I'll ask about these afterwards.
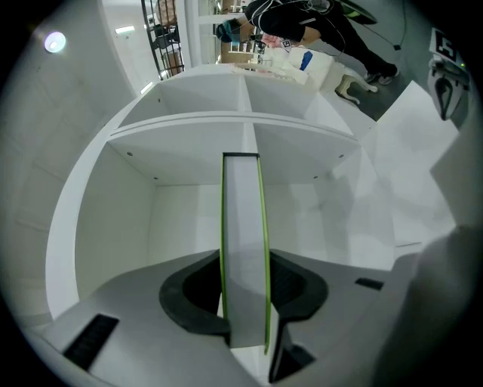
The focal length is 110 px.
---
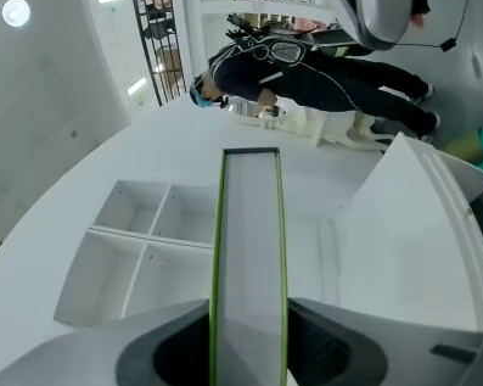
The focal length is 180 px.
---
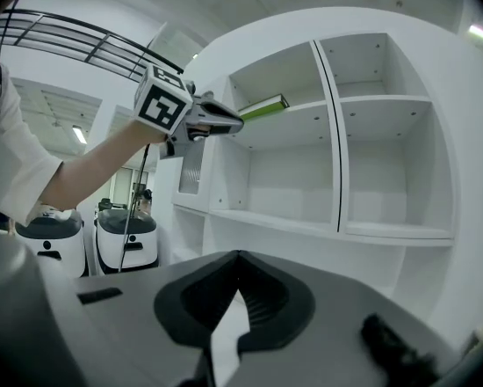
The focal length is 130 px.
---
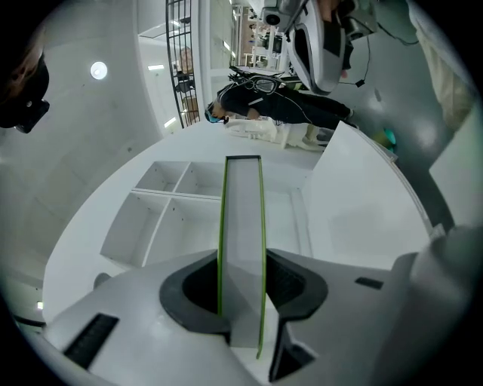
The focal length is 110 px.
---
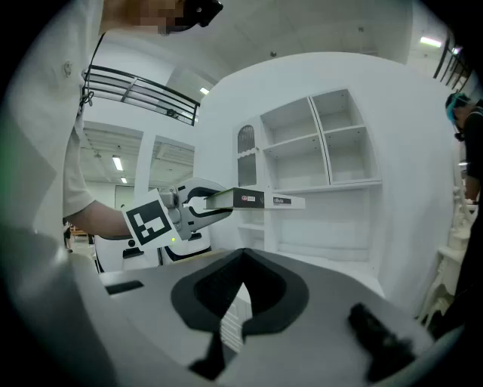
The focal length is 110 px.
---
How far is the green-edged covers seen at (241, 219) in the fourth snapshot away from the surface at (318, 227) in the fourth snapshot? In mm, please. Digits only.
684
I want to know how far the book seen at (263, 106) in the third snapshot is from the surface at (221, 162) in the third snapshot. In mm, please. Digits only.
261
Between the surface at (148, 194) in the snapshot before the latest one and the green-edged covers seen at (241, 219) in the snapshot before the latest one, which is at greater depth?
surface at (148, 194) in the snapshot before the latest one
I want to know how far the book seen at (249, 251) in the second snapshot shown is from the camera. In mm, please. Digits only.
94
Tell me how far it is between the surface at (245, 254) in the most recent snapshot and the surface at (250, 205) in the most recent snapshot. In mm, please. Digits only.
99
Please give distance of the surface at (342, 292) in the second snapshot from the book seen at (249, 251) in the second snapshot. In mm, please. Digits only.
843
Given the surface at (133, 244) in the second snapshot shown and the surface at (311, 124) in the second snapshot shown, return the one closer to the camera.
surface at (133, 244) in the second snapshot shown
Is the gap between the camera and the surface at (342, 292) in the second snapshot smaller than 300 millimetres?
No.
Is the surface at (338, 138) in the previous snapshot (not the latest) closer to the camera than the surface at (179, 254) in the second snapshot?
Yes.
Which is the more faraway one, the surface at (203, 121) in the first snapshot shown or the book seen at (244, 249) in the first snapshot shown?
surface at (203, 121) in the first snapshot shown
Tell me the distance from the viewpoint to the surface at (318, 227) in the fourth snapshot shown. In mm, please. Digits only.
576
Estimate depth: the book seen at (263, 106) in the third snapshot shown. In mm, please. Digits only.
341
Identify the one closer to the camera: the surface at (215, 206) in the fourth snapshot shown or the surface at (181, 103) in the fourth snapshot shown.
surface at (215, 206) in the fourth snapshot shown
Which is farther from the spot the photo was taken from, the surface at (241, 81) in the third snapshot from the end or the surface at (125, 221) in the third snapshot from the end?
surface at (125, 221) in the third snapshot from the end
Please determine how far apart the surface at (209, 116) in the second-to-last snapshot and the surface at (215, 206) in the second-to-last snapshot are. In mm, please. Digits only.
975
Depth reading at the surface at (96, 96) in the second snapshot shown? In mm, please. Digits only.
3602
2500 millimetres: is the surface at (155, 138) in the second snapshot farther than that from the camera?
No.
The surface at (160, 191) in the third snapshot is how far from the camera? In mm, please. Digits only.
1466
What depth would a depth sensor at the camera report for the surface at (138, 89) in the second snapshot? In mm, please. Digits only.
4503
